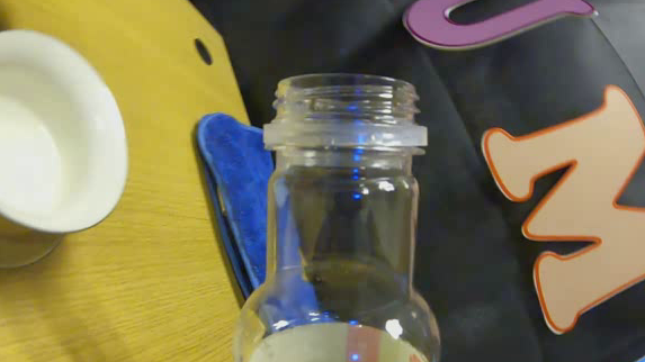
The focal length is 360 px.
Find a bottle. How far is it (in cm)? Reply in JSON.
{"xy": [337, 335], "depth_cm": 8.6}
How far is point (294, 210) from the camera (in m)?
0.088
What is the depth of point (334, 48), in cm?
56.4
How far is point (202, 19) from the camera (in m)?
0.588
